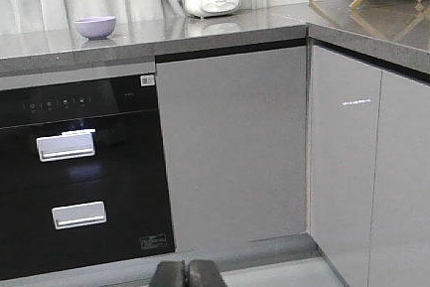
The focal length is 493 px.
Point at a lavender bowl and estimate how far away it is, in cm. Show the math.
Location: (96, 27)
Endpoints: (77, 29), (114, 26)
Apparent span = √((114 - 77)² + (29 - 26)²) = 37 px
Actual span ≈ 11.5 cm
Depth = focal length × actual span / apparent span = 493 × 11.5 / 37 = 153.2 cm
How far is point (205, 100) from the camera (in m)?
1.506
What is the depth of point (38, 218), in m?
1.585
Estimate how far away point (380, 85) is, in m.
1.095
